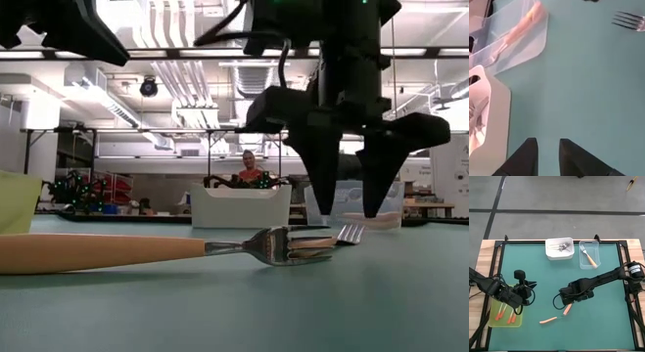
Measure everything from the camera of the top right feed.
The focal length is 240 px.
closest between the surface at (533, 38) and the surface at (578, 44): surface at (578, 44)
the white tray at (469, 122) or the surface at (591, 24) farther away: white tray at (469, 122)
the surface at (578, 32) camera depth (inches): 17.2
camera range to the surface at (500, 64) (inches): 21.3
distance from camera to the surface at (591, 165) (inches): 3.1
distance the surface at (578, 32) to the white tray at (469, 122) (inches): 11.3
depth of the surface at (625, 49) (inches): 14.2
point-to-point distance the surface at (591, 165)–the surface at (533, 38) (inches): 17.9
